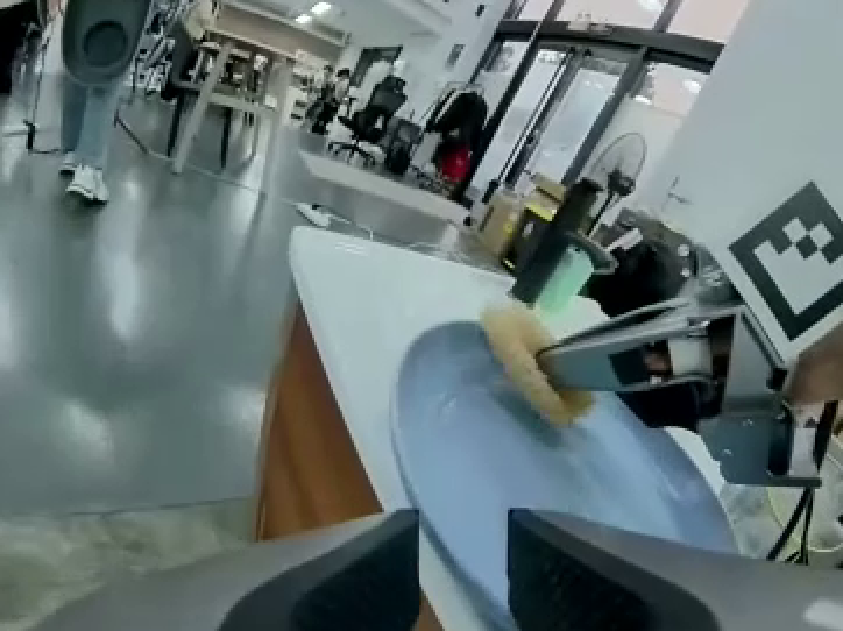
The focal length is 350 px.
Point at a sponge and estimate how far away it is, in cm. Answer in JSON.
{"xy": [515, 336], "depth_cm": 22.3}
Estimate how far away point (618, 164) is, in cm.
254.6
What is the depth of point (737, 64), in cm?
176.9
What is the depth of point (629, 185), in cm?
230.8
